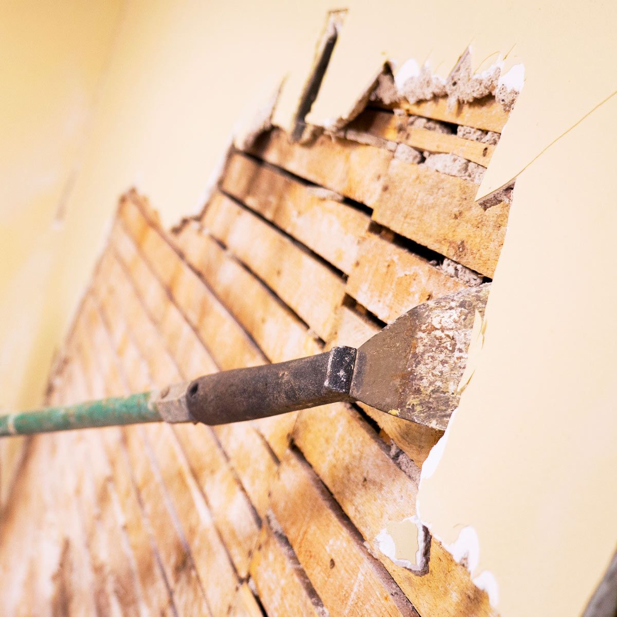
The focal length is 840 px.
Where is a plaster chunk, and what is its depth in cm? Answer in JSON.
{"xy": [404, 543], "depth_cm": 51.0}
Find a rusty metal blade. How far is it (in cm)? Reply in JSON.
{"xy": [420, 360], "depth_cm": 47.8}
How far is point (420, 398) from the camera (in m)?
0.48
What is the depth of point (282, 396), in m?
0.52
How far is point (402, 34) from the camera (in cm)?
61.5
